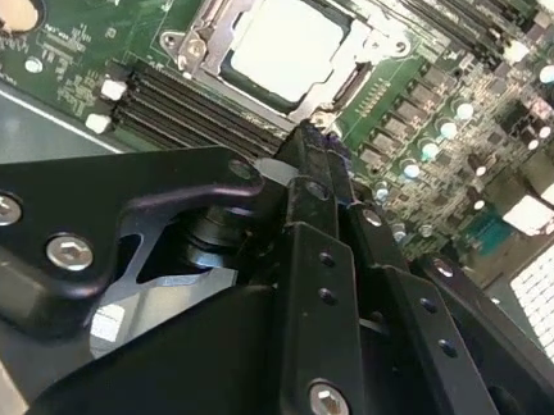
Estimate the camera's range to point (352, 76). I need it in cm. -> 24.1 cm
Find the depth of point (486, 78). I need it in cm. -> 24.5 cm
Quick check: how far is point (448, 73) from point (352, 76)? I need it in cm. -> 4.7 cm
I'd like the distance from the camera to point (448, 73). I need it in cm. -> 24.4 cm
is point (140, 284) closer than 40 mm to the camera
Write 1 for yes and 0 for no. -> 0
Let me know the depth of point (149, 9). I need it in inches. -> 9.0 in
